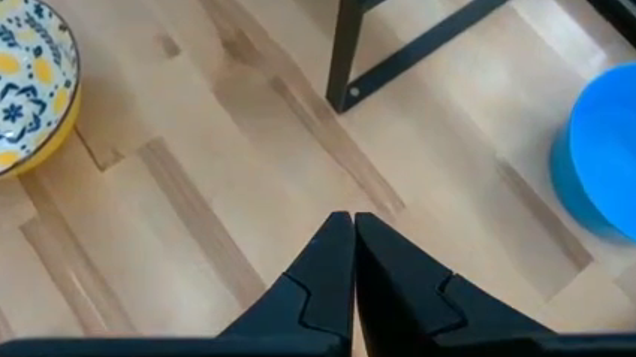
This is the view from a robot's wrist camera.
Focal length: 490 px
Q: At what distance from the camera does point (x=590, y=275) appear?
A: 309 millimetres
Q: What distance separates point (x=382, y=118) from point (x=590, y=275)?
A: 165 millimetres
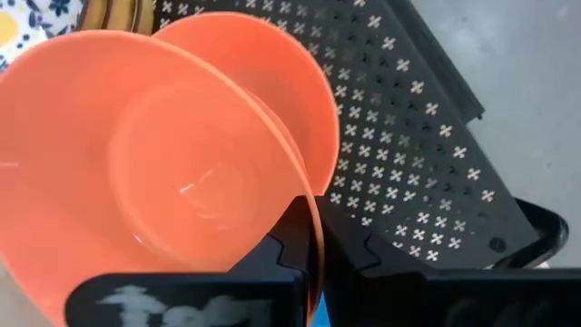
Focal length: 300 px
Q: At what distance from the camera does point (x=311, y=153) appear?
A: 149 millimetres
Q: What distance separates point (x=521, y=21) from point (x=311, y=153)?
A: 302 millimetres
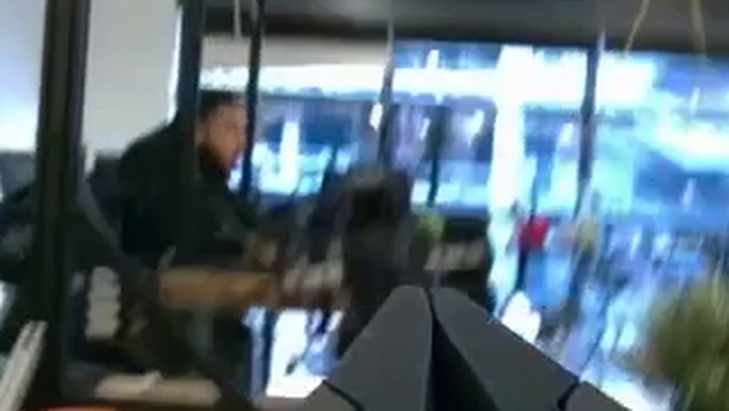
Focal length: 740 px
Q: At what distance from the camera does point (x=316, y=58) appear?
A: 4339 millimetres
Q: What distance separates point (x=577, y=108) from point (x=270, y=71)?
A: 1800 millimetres
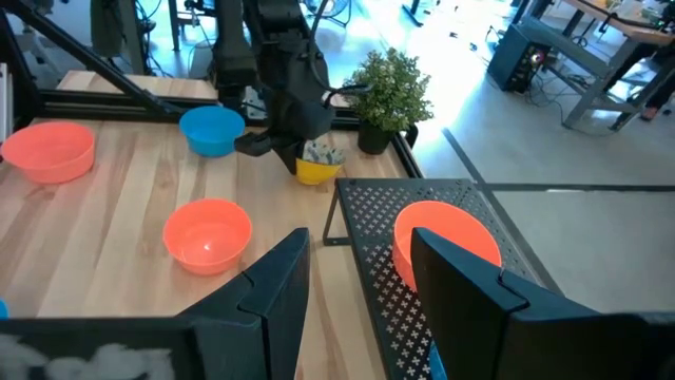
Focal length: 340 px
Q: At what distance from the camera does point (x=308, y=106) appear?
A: 485 millimetres
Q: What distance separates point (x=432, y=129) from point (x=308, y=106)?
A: 2367 millimetres
